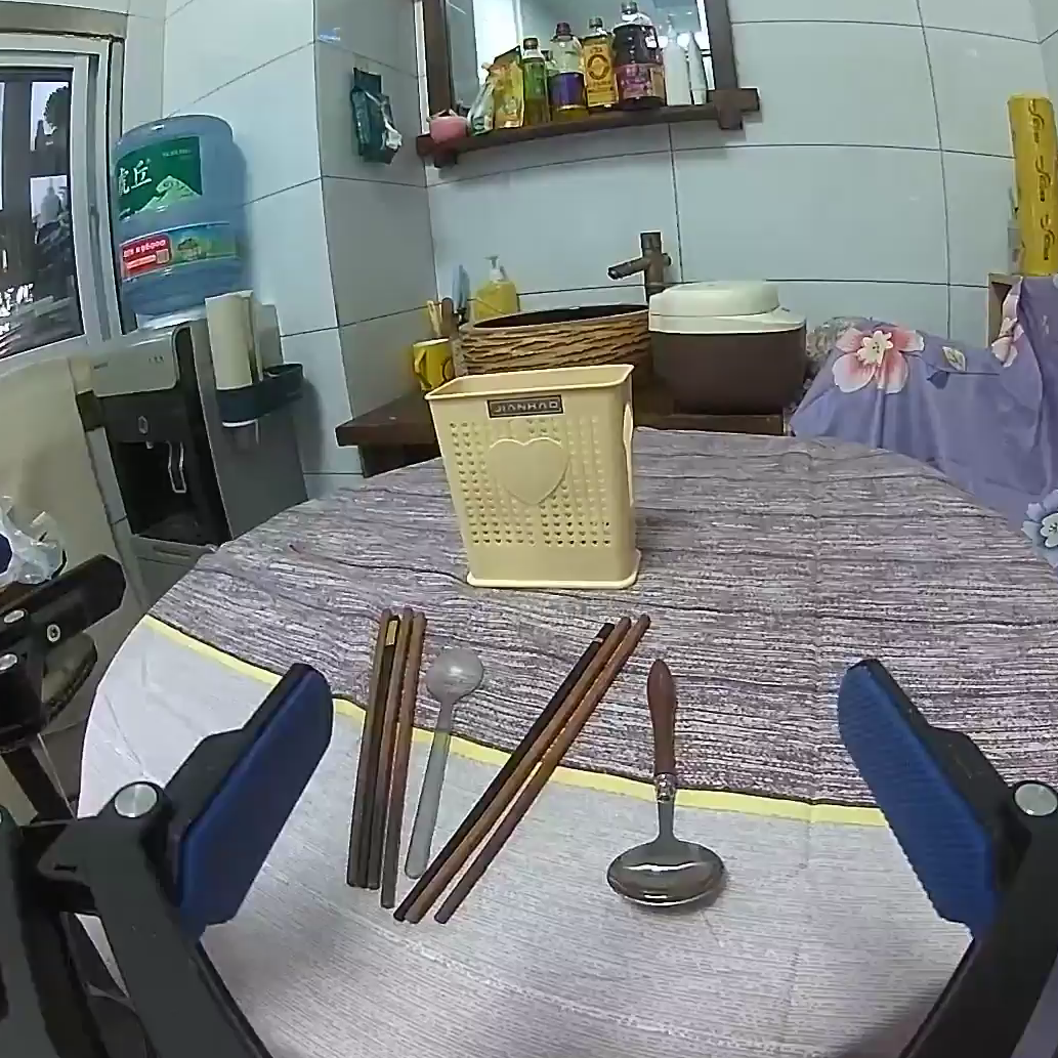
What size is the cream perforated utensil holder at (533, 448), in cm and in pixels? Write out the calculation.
Physical span ≈ 16.8 cm
Edge pixels: (529, 371), (536, 587)
Apparent span = √((536 − 529)² + (587 − 371)²) = 216 px
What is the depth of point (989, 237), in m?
1.077
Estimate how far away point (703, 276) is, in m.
1.299
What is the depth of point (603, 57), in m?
1.096
